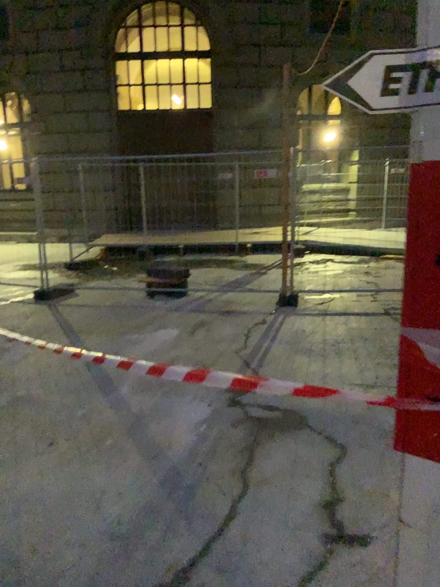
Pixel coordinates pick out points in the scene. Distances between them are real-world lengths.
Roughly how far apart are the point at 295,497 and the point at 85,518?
1009 millimetres

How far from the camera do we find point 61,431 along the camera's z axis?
3125 millimetres

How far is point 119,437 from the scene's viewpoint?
9.92ft

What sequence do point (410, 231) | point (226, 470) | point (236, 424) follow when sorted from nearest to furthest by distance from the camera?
point (410, 231) < point (226, 470) < point (236, 424)

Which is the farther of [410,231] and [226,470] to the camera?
[226,470]

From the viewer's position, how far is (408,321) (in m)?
0.81

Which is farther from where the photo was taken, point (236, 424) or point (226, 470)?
point (236, 424)

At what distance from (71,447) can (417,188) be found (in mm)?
2710

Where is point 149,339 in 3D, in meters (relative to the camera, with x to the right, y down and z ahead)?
(-0.70, 0.53, 4.90)

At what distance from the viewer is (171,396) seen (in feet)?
12.0

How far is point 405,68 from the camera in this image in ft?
2.38

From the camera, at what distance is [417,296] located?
2.60 ft

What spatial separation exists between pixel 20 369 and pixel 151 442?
1911mm

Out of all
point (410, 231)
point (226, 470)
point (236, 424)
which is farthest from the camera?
point (236, 424)

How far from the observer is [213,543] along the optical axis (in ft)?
6.86

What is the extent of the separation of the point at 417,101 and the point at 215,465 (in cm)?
235

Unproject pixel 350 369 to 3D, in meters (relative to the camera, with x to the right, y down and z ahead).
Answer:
(1.12, 0.70, 4.14)

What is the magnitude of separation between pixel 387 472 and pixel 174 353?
2.49m

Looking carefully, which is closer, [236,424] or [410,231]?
[410,231]

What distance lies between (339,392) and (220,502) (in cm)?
155

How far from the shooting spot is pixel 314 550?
2043mm

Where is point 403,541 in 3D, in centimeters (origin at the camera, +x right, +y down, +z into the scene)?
(34, 47, 90)

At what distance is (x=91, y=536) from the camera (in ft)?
7.02
